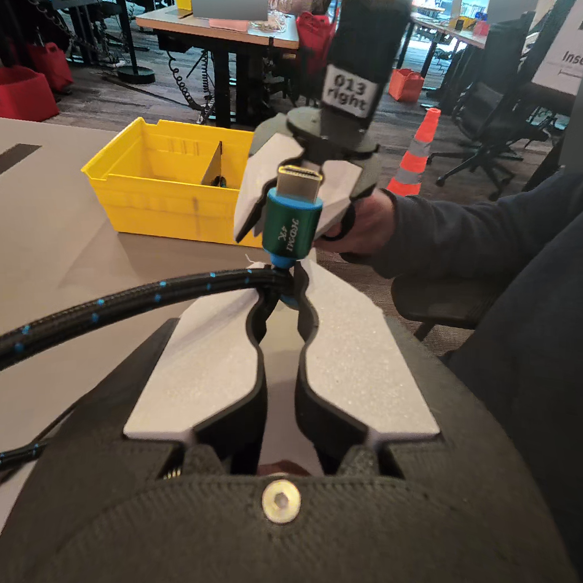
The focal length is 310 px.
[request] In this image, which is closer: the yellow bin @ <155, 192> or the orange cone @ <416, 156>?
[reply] the yellow bin
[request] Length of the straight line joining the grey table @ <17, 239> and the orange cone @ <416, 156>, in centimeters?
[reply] 134.9 centimetres
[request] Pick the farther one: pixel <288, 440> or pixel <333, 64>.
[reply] pixel <288, 440>
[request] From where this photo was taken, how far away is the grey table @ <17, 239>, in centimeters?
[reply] 42.9 centimetres
